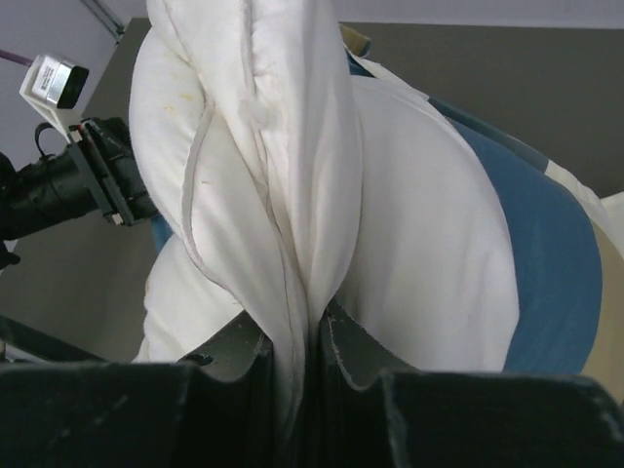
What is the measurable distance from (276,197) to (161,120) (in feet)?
0.147

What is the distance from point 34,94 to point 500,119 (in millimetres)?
582

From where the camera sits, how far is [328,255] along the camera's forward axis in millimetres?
111

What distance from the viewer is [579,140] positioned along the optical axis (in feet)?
1.745

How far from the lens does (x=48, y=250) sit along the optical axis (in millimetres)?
730

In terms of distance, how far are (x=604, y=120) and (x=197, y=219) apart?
63.8cm

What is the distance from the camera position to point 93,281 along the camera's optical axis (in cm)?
67.8

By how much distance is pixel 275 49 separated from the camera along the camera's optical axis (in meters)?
0.120

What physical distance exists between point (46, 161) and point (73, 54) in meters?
0.673

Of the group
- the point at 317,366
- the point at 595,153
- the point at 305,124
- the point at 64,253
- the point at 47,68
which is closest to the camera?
the point at 317,366

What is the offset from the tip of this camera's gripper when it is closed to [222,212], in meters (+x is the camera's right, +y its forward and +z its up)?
(-0.021, -0.045, 0.027)

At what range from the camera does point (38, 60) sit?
326mm

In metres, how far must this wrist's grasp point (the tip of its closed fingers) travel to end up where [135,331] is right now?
0.573

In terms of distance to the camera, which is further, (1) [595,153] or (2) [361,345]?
(1) [595,153]

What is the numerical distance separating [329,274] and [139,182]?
31.3cm

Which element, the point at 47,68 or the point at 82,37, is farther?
the point at 82,37

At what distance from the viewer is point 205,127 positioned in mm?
118

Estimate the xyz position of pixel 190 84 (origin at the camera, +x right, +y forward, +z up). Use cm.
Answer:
(-4.0, 12.5, 5.0)

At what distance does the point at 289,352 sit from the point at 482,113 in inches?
23.86

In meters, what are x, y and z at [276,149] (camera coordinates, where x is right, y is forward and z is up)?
(-0.011, 0.115, 0.026)

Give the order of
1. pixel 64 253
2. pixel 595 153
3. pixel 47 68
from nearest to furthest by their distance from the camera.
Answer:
pixel 47 68 < pixel 595 153 < pixel 64 253

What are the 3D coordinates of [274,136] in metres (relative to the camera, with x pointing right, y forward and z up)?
(-0.011, 0.116, 0.031)

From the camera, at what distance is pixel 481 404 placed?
32 mm

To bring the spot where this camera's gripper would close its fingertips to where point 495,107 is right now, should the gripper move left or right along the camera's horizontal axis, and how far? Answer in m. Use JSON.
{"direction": "right", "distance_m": 0.285}

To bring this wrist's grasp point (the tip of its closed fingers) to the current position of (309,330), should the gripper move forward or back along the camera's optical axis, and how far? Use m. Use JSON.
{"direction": "back", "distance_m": 0.050}

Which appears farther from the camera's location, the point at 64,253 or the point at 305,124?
the point at 64,253

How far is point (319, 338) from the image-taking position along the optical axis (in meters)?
0.090
